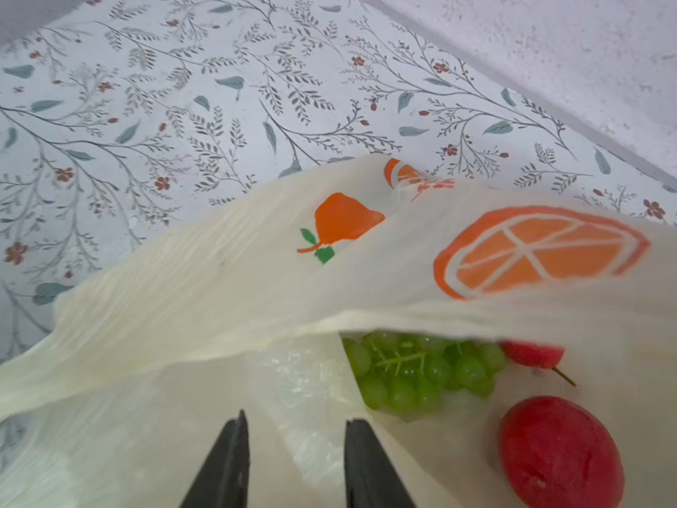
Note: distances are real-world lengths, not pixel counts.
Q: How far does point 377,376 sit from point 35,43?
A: 19.0in
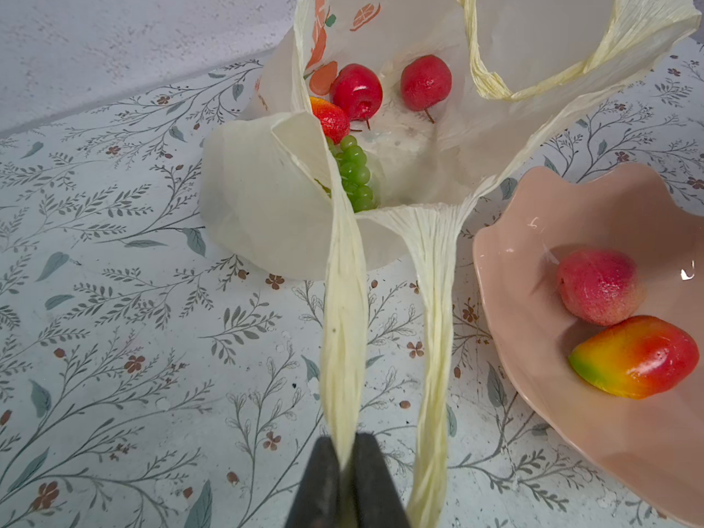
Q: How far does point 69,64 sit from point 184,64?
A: 5.2in
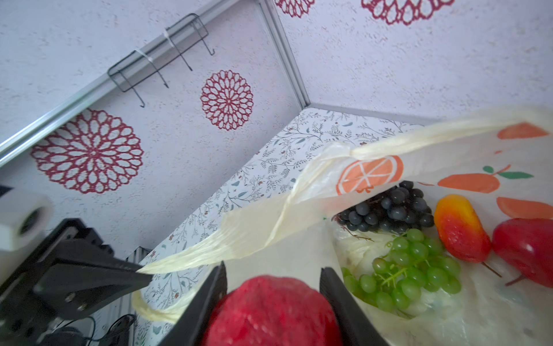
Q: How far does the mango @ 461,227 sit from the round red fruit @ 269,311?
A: 10.9in
